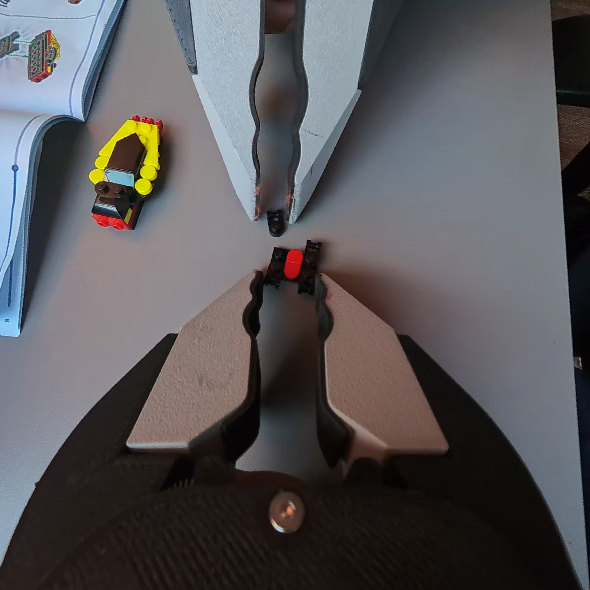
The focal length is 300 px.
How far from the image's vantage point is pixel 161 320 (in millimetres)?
148

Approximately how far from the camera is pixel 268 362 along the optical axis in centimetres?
14.4

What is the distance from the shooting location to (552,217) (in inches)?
6.76

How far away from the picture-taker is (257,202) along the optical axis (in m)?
0.148

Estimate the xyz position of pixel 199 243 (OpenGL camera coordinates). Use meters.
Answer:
(-0.051, 0.027, -0.159)

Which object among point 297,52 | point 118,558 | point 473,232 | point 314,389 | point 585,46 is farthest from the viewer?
point 585,46

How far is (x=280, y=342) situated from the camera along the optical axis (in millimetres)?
147

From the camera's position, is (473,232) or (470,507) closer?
(470,507)

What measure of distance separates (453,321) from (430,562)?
129mm

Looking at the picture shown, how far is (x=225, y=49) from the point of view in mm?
112

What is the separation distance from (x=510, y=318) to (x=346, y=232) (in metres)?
0.095

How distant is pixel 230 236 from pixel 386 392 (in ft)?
0.386

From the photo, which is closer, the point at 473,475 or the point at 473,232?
the point at 473,475

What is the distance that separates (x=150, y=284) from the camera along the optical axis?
152 millimetres

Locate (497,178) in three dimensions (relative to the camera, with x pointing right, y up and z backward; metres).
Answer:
(0.117, 0.068, -0.177)

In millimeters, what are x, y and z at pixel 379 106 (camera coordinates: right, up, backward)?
(51, 115, -187)

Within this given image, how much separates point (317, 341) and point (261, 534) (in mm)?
104

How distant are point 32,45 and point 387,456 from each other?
283 mm

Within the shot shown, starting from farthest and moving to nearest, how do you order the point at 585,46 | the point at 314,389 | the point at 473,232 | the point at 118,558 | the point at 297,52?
the point at 585,46 > the point at 473,232 > the point at 314,389 > the point at 297,52 > the point at 118,558

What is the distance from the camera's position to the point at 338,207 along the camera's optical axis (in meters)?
0.168

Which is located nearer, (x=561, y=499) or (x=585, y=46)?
(x=561, y=499)

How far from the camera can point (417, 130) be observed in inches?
7.22

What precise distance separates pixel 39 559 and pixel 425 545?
6.1 centimetres
